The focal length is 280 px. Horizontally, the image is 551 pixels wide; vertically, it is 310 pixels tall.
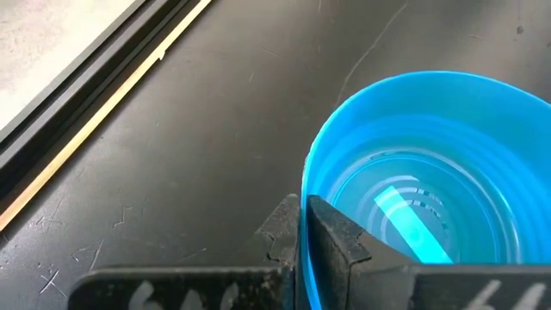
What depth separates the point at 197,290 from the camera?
0.035 m

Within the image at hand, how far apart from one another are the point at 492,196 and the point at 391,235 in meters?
0.050

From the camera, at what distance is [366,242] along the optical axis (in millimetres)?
67

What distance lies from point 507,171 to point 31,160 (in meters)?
0.243

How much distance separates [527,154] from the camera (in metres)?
0.118

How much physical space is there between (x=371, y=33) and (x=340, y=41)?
0.069ft

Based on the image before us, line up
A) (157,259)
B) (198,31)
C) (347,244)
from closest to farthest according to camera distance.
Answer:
(347,244), (157,259), (198,31)

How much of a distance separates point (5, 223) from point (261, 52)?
0.175m

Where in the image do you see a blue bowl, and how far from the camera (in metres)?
(423, 172), 0.136 metres

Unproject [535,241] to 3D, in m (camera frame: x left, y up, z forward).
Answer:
(-0.110, -0.036, 0.118)

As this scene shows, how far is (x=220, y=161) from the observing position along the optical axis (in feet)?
0.510

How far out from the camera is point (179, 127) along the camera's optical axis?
0.540ft

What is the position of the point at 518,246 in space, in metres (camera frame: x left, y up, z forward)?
(-0.103, -0.038, 0.118)

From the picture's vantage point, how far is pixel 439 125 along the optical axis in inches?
5.13

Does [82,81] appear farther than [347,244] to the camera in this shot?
Yes

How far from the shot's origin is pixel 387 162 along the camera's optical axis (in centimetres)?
13.6

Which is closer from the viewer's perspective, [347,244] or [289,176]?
[347,244]

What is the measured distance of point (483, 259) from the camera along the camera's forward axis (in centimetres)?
12.3
